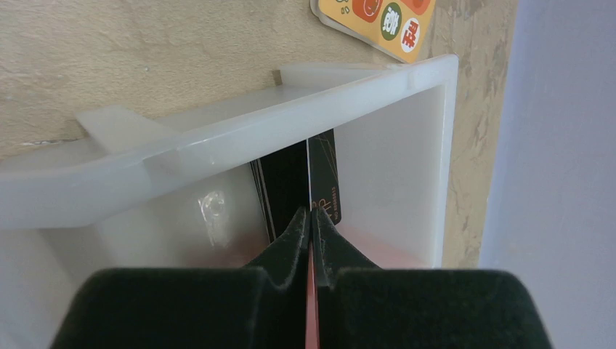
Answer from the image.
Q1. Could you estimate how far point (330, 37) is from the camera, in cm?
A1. 18.3 cm, roughly.

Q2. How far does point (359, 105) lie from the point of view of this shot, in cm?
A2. I'd say 9.8 cm.

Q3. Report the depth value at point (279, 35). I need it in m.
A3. Its depth is about 0.161 m.

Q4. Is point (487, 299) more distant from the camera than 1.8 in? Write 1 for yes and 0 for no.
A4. 0

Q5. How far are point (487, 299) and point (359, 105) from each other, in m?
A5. I get 0.075 m.

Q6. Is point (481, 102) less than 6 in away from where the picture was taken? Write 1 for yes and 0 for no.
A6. 0

